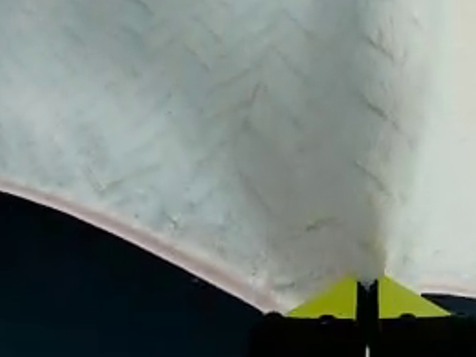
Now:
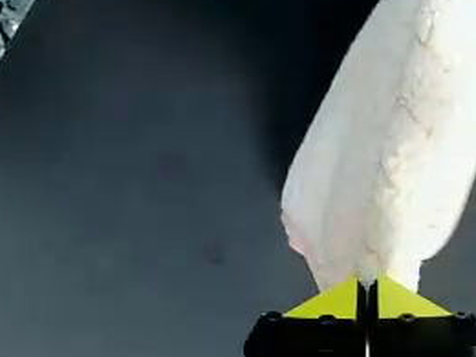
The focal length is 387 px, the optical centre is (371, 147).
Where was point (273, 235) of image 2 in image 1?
hidden
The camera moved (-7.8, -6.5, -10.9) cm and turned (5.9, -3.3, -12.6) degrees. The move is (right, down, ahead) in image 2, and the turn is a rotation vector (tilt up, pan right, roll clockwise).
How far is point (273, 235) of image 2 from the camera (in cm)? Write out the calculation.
Same point in image 1: hidden, so can't triangulate
Estimated depth ≈ 32.0 cm
